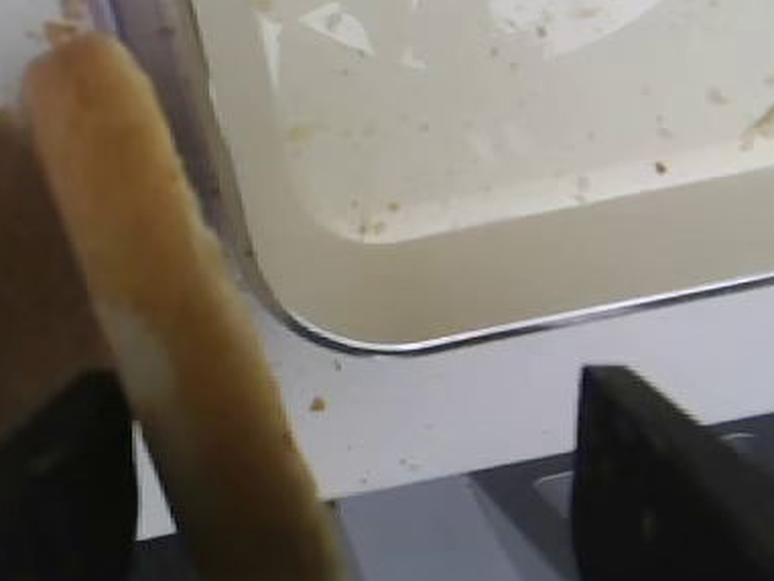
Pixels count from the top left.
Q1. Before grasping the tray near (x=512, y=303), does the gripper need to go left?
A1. No.

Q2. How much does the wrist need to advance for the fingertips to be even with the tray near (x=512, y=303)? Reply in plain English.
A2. Measured along the approach axis, the fingertips are short of the tray near (x=512, y=303) by 2.6 in.

